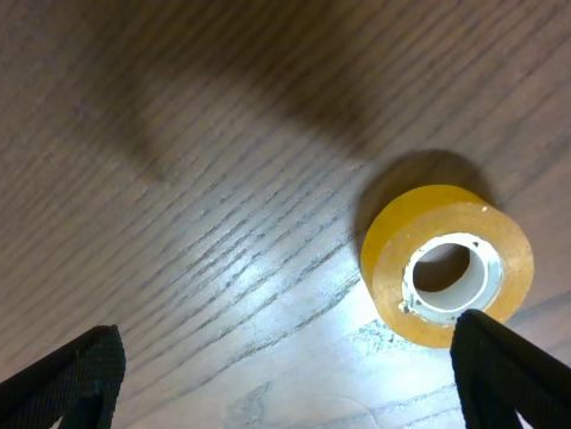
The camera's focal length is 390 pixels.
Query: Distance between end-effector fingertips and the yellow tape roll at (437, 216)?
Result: Approx. 0.067 meters.
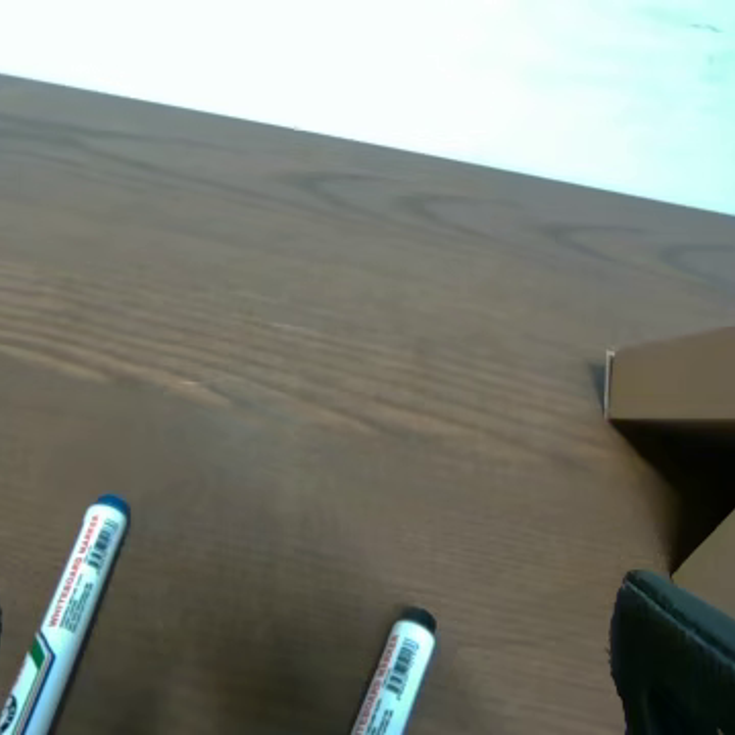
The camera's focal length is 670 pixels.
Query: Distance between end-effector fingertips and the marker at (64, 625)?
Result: Approx. 0.154 meters.
